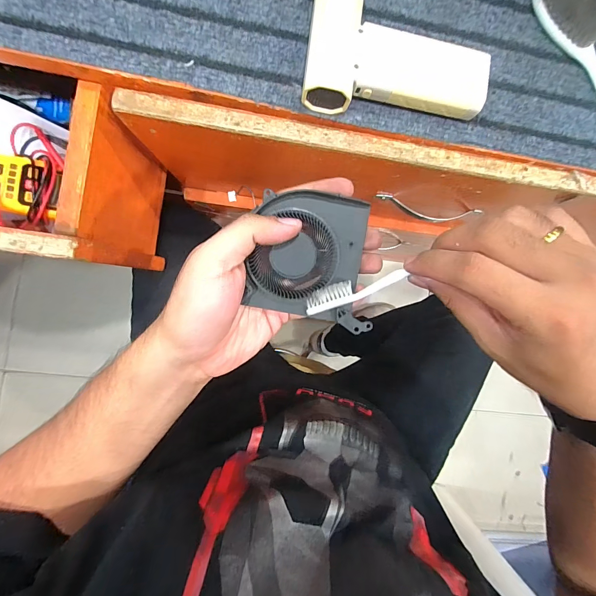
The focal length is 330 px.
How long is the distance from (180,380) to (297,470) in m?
0.136

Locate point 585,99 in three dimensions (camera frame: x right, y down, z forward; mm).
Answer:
(256, -177, 267)

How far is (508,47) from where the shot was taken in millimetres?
261

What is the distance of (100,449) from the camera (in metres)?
0.238

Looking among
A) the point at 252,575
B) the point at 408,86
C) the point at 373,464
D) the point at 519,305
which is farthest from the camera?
the point at 373,464

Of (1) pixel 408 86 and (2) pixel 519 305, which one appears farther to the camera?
(1) pixel 408 86

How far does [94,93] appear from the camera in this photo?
26.3 cm

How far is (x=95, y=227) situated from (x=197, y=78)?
0.153m

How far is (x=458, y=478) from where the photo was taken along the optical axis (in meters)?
1.095

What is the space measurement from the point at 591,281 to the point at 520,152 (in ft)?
0.574

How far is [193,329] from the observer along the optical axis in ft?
0.639

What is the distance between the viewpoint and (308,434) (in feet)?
1.026

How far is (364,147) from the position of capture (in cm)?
26.0

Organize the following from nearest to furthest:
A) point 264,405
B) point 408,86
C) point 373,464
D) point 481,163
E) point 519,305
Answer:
1. point 519,305
2. point 408,86
3. point 481,163
4. point 373,464
5. point 264,405

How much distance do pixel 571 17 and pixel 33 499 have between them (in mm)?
550

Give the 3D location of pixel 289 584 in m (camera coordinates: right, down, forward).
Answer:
(-0.005, 0.179, 0.218)

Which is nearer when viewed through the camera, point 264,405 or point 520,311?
point 520,311

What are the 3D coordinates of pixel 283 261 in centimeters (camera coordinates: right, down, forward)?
(-0.9, -2.5, 21.3)

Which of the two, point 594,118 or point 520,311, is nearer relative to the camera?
point 520,311

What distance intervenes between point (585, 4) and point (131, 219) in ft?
1.471

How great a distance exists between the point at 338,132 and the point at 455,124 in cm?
10.0

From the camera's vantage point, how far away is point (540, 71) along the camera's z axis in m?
0.265

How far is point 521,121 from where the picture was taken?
0.265 metres
